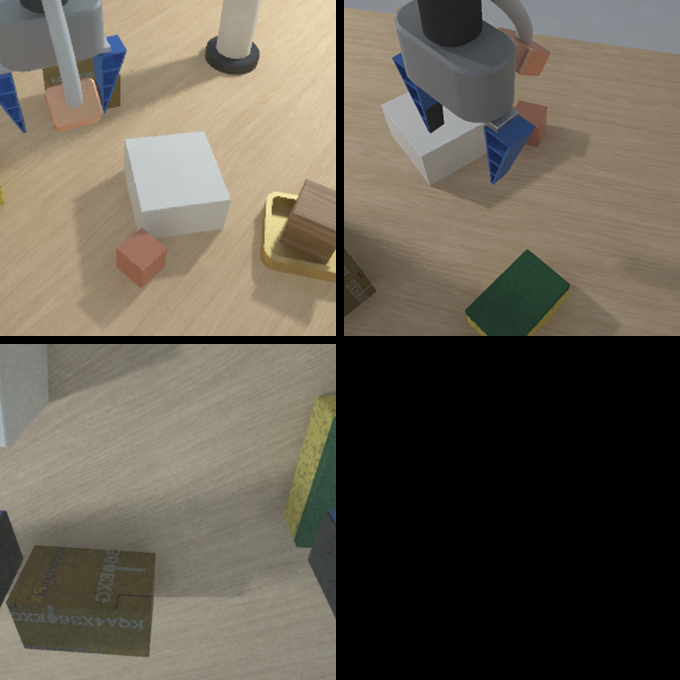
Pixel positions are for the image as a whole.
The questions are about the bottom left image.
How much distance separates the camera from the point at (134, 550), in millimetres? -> 261 mm
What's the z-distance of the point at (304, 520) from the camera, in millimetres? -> 193 mm
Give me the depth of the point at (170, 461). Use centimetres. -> 20.7 cm
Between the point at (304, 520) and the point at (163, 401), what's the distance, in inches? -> 4.2 in
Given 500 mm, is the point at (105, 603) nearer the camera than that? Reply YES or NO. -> YES
